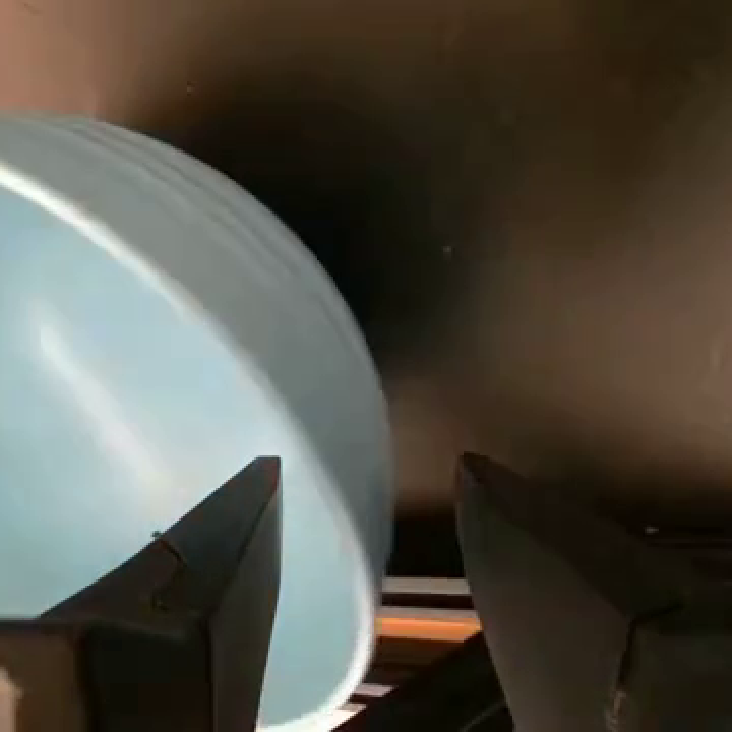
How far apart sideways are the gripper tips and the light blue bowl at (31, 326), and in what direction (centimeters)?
left: 8.3 centimeters

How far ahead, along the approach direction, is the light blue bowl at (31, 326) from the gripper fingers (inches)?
2.7 inches

